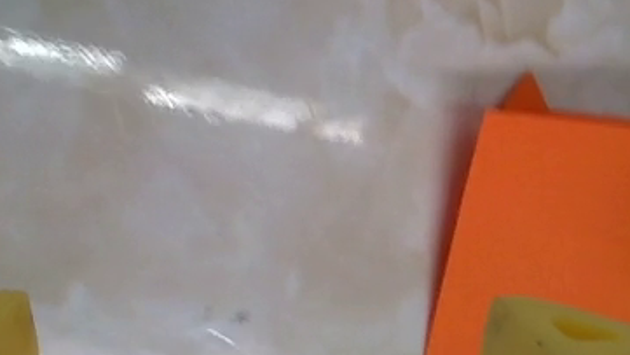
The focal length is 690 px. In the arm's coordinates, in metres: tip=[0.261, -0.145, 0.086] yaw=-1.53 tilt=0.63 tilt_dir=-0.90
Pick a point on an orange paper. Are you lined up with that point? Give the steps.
Orange paper: pixel (583, 214)
Spot straight below the gripper: (94, 195)
Gap right in the image ≈ 0.143 m
Gap up in the image ≈ -0.019 m
Image right, in the arm's axes = (cos(yaw), sin(yaw)) = (cos(-1.53), sin(-1.53)) = (0.041, -0.999)
Image up, in the arm's axes = (-sin(yaw), cos(yaw)) = (0.999, 0.041)
Move = gap right × image right + gap up × image up = 0.143 × (0.041, -0.999) + (-0.019) × (0.999, 0.041) = (-0.013, -0.144) m
New position = tip + move = (0.261, -0.145) + (-0.013, -0.144) = (0.248, -0.289) m
Length of the move = √((-0.013)² + (-0.144)²) = 0.145 m
Lined up (within 0.02 m)? 0.145 ≥ 0.02, so no
